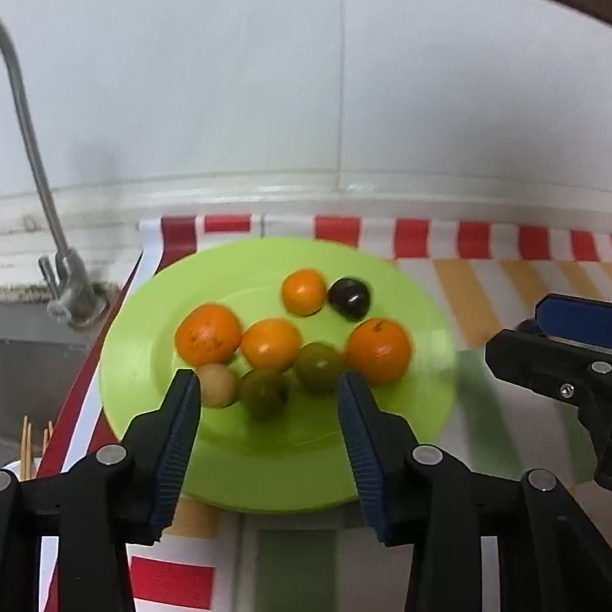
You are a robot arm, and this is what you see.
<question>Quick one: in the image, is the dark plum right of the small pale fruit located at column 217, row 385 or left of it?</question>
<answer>Right</answer>
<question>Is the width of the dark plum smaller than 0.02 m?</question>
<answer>Nope</answer>
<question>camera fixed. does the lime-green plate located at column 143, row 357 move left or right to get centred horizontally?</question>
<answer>Right</answer>
